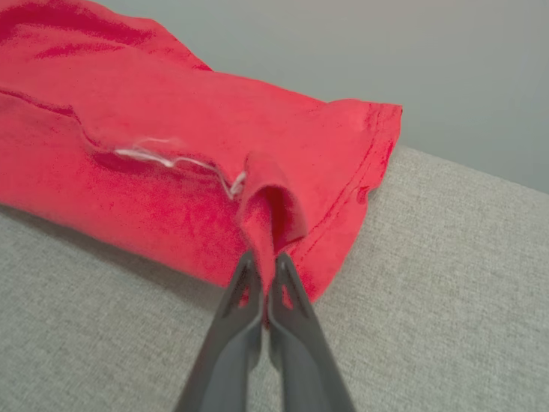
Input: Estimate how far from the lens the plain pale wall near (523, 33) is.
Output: ~360 mm
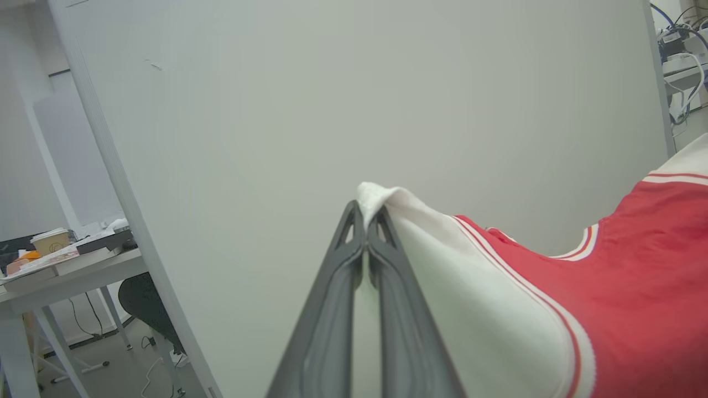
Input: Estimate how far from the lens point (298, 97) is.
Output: ~470 mm
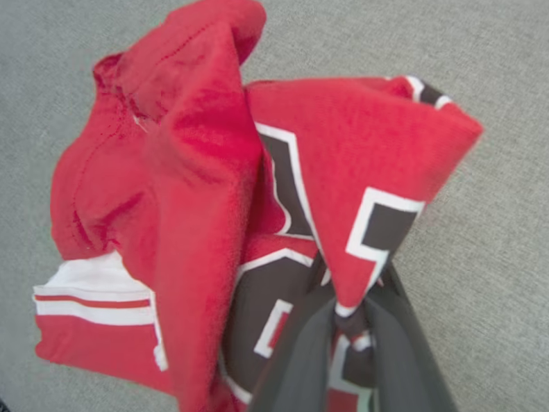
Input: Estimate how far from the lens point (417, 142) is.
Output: ~59 mm
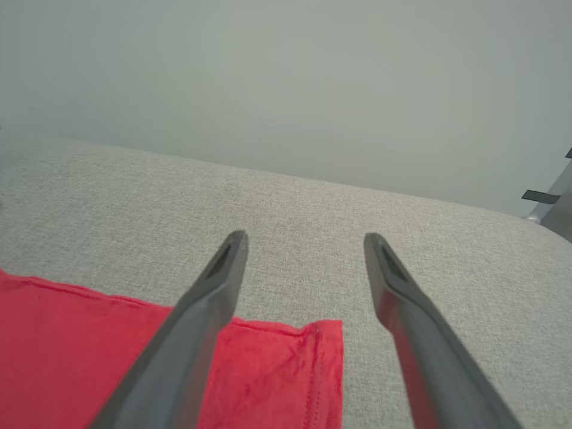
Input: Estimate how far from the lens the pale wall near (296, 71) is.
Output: ~465 mm
